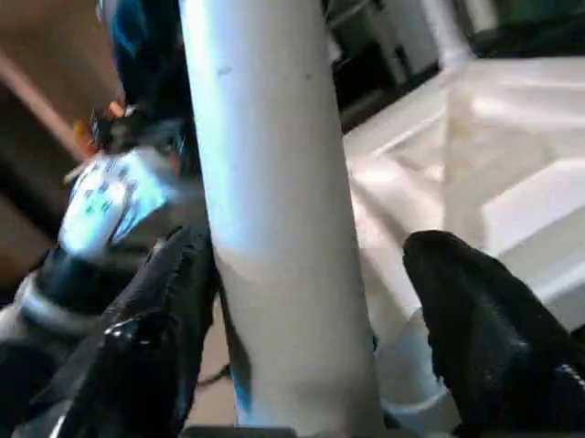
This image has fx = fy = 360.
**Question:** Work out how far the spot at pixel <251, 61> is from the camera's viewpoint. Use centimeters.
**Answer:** 9.1 cm

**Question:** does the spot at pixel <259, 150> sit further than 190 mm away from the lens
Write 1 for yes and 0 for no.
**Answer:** 0

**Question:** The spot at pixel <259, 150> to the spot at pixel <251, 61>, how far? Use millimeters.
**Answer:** 23 mm

